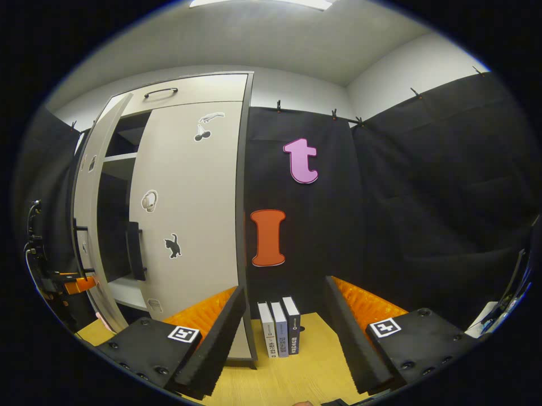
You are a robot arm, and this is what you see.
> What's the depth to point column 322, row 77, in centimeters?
Approx. 150.0 cm
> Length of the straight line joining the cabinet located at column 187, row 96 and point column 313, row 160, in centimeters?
Approx. 84.2 cm
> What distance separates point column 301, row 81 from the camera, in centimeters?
Approx. 145.6 cm
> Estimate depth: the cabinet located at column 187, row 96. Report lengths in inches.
Approx. 14.9 in
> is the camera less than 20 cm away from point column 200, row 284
No
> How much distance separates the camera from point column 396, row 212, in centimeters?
Approx. 83.4 cm
